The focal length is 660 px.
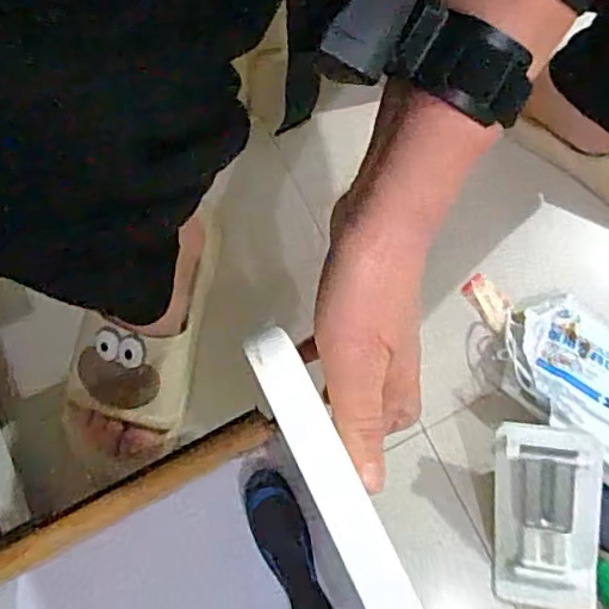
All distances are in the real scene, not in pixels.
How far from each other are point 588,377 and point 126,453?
0.401 meters

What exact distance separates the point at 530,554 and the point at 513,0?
458 mm

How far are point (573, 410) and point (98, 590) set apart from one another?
15.18 inches

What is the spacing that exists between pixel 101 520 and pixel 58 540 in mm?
21

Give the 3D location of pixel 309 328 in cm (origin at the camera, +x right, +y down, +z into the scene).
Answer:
(0.6, 1.7, 63.6)

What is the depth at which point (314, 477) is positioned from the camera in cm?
25.4

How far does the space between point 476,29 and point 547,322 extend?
1.298 feet

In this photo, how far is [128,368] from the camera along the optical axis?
54.6cm

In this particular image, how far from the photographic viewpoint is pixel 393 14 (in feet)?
0.856

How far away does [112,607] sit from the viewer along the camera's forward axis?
1.441 feet

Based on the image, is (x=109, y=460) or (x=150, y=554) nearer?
(x=150, y=554)

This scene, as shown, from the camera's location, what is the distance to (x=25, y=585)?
42.1 cm

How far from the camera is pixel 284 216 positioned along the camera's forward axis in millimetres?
643

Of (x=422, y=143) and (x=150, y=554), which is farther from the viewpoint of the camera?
(x=150, y=554)

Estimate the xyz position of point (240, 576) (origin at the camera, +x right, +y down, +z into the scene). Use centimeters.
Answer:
(-4.1, 17.2, 46.5)

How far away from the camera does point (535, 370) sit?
57.8 cm

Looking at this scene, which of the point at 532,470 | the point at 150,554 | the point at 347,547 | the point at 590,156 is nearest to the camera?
the point at 347,547

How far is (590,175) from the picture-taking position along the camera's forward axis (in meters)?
0.630

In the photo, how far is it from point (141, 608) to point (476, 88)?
0.372 m

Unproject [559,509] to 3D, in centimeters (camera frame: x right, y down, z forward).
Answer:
(19.8, 15.3, 53.4)

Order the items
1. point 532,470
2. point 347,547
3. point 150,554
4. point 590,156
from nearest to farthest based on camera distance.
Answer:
1. point 347,547
2. point 150,554
3. point 532,470
4. point 590,156

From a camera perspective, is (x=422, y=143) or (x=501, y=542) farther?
(x=501, y=542)

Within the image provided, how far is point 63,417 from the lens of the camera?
22.82 inches
